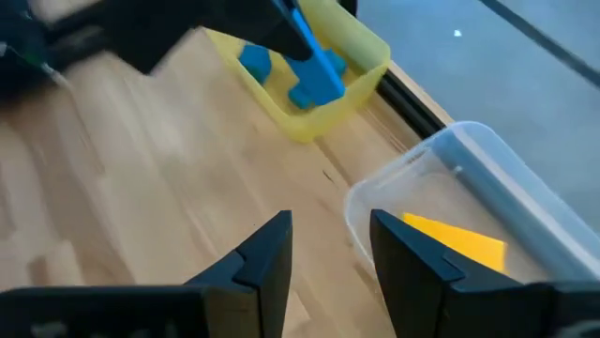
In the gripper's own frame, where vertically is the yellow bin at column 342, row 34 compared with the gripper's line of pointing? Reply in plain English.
Measured in the wrist cam image, the yellow bin's vertical distance from the end effector's aim line is 7.9 cm up.
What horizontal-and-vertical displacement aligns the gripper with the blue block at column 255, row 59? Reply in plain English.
The gripper is lined up with the blue block at column 255, row 59 once it moves 6.8 cm left and 5.2 cm up.
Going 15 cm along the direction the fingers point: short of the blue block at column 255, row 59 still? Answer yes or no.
yes
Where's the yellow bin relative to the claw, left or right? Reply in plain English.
Relative to the end effector, the yellow bin falls on the right.
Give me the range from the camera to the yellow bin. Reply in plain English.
In camera coordinates, the yellow bin has a depth of 35.1 cm.
